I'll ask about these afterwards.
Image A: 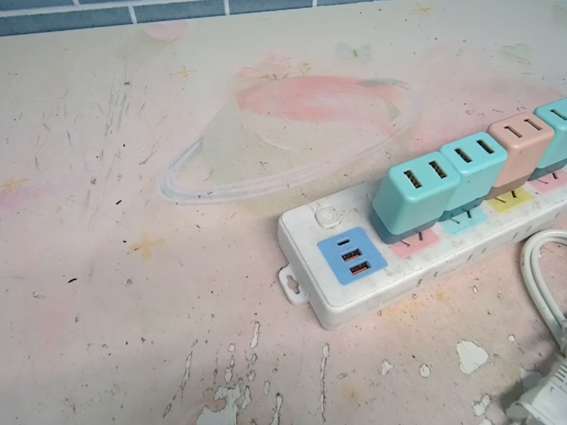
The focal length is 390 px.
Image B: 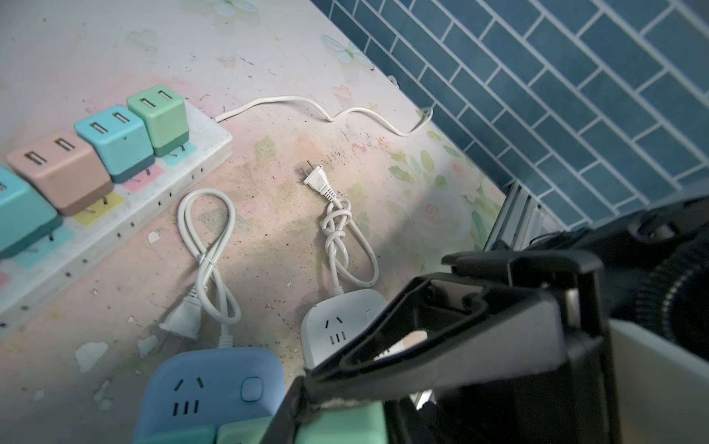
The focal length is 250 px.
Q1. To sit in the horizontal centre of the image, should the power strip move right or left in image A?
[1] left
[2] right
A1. 1

